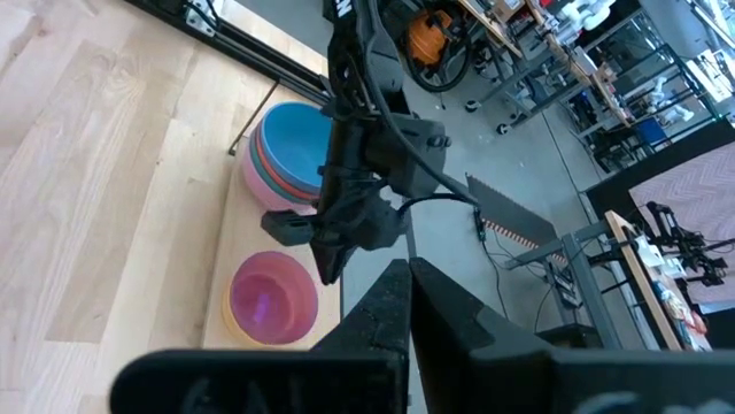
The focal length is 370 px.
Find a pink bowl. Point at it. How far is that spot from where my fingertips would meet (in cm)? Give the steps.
Where the fingertips would meet: at (405, 272), depth ≈ 10.9 cm
Pink bowl: at (273, 300), depth ≈ 48.7 cm
Ahead = object depth - fingertip depth = 48.7 - 10.9 = 37.8 cm
Right of the fingertips ≈ -13.6 cm
Down from the fingertips ≈ 10.1 cm
Distance = sqrt(ahead^2 + right^2 + down^2) = sqrt(37.8^2 + (-13.6)^2 + 10.1^2) = 41.4 cm
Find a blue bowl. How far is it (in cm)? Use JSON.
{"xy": [294, 127], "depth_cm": 56.2}
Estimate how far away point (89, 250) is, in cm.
43.5
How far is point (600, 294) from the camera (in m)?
2.260
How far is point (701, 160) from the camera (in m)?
3.848
